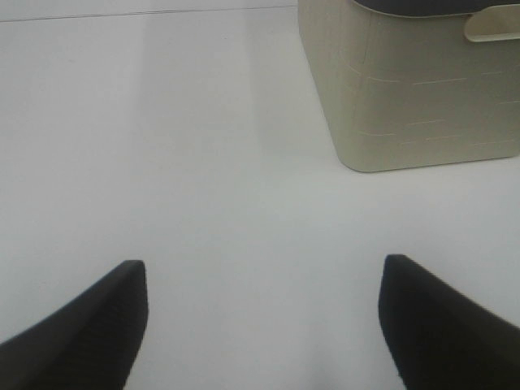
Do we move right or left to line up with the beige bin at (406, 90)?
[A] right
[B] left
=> A
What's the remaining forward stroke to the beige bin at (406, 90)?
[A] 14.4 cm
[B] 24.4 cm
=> B
